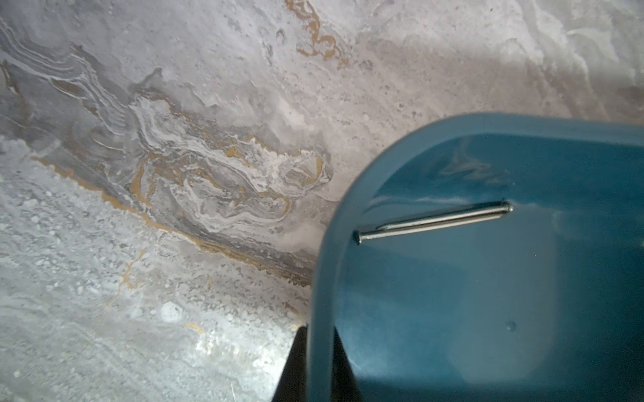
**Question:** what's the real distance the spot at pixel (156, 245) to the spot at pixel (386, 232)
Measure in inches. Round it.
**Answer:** 5

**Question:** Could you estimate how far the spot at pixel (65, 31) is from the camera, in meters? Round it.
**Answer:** 0.11

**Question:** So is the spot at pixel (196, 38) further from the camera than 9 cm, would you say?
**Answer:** yes

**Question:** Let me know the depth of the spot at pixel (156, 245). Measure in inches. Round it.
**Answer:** 4

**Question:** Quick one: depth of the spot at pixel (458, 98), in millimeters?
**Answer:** 126

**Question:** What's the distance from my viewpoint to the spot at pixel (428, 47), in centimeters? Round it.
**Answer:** 12

